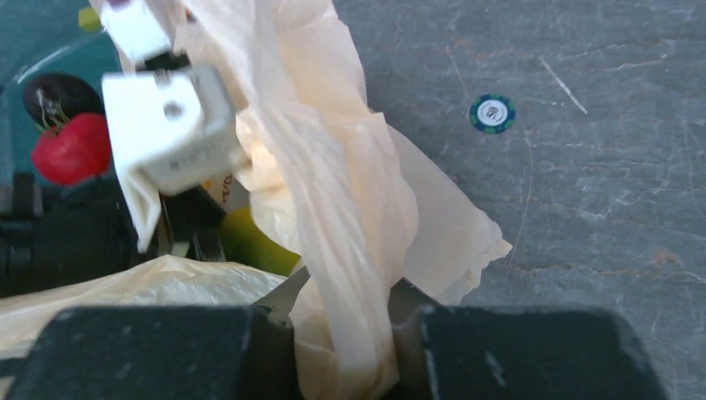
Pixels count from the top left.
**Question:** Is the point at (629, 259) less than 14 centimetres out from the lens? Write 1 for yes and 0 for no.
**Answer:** 0

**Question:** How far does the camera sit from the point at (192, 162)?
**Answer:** 13.6 centimetres

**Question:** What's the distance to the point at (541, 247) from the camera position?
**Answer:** 29.6 centimetres

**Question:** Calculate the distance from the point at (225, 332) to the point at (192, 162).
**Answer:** 11.8 centimetres

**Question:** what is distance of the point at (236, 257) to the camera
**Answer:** 25.9 centimetres

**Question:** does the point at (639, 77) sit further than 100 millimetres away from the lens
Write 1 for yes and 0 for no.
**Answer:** 1

